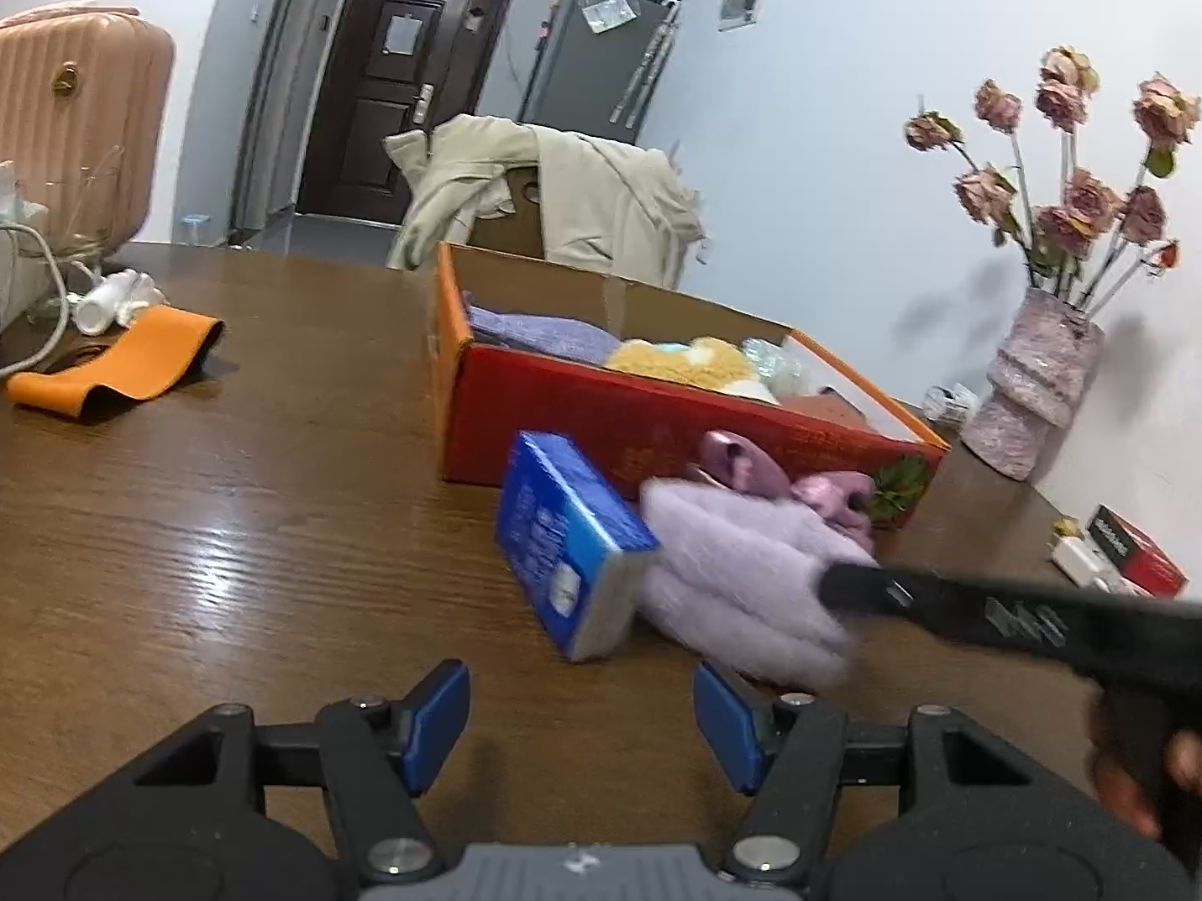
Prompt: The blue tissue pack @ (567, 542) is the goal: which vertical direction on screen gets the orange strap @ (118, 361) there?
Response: down

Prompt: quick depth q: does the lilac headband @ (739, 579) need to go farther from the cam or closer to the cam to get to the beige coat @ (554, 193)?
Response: farther

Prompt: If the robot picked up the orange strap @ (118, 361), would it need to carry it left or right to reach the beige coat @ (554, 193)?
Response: right

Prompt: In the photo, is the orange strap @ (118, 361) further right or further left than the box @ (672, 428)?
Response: left

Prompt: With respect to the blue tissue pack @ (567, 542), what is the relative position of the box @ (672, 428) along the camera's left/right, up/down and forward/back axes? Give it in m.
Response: right: 0.047; up: 0.050; forward: 0.079

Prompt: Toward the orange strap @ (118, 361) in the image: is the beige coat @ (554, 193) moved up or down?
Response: down

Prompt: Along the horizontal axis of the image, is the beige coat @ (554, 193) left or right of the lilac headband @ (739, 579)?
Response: left

